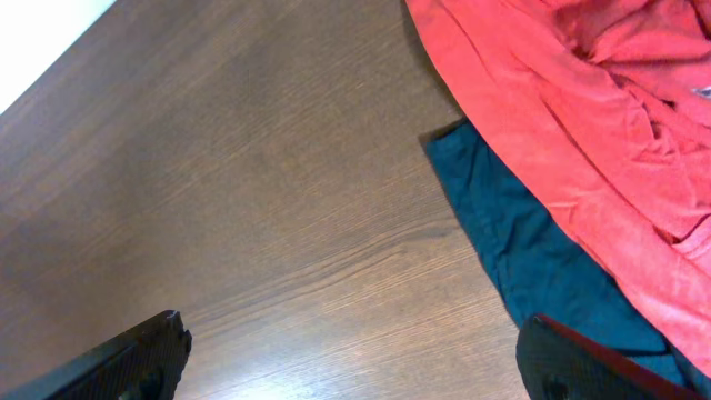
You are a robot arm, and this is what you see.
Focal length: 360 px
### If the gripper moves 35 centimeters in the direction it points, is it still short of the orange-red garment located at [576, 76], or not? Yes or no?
no

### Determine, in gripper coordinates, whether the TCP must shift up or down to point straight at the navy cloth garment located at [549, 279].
down

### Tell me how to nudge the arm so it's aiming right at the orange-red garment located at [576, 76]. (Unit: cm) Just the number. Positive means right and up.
[+16.5, +4.4]

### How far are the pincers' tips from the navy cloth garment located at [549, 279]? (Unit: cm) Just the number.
27.8

